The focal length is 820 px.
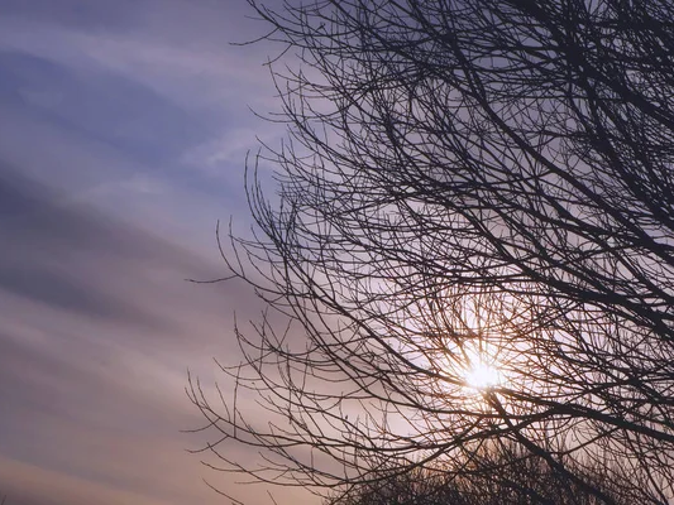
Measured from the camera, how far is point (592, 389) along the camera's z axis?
162 inches

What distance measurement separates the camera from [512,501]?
4561 millimetres

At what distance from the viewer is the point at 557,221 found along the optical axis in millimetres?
4237

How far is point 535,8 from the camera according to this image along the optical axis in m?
4.26

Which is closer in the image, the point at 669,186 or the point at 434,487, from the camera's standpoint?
the point at 669,186

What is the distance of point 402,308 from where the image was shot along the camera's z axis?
4.63 meters

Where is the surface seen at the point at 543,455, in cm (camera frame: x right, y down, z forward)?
(104, 102, 415)

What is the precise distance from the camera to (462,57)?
13.9 feet

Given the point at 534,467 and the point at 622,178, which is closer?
the point at 622,178

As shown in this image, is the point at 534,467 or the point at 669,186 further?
the point at 534,467

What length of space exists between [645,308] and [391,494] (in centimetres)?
199

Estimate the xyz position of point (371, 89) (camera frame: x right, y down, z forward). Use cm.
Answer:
(20, -96, 482)

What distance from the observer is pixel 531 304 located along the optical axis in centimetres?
439

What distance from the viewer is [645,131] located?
14.1ft

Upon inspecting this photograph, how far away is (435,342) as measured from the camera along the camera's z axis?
4.55m

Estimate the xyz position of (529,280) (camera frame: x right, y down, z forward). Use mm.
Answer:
(991, 147, 4244)

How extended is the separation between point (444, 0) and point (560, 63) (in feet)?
2.53

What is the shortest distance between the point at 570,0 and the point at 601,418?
2.09m

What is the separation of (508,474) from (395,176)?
179 cm

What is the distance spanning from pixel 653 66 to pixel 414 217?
1.45 meters

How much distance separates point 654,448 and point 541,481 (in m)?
0.74
